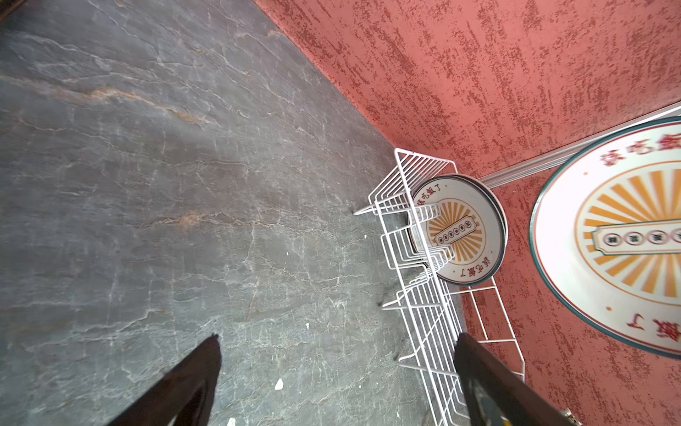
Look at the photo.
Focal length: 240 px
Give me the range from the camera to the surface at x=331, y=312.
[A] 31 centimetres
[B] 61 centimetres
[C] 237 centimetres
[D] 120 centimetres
A
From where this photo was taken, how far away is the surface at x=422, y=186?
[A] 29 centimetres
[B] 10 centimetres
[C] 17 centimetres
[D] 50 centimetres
D
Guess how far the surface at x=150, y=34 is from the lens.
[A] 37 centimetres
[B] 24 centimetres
B
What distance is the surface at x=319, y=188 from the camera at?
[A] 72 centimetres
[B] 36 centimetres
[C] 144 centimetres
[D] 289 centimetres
B
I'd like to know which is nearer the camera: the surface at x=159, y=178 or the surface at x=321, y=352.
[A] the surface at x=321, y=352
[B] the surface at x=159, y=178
B
